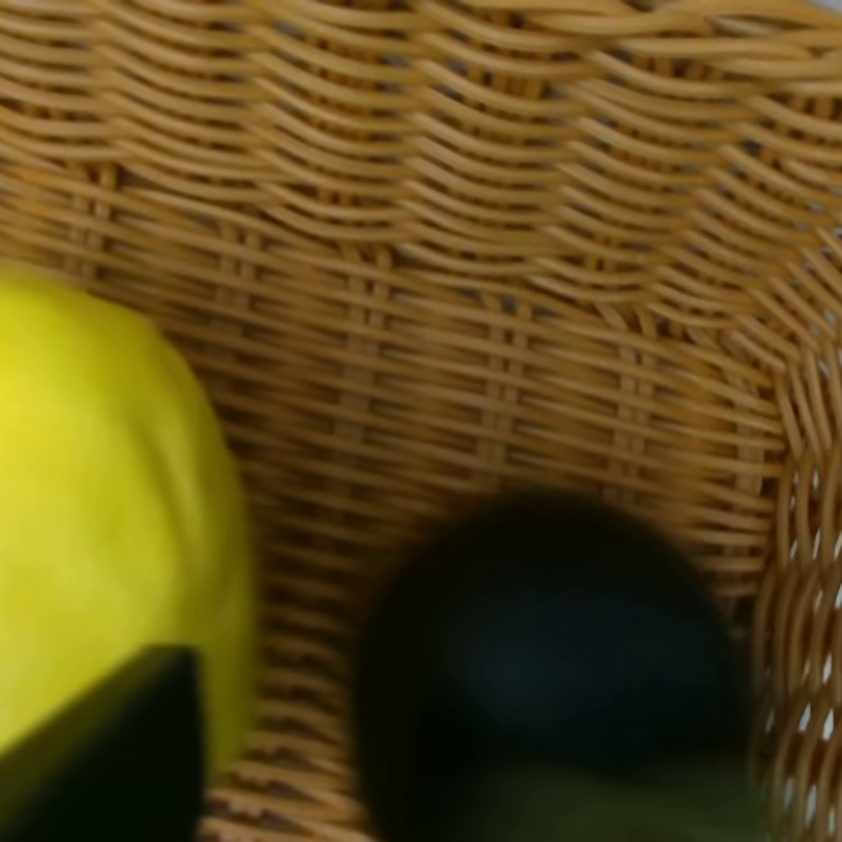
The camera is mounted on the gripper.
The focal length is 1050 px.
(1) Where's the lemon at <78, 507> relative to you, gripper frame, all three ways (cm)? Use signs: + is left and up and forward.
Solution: [5.7, 1.8, 1.2]
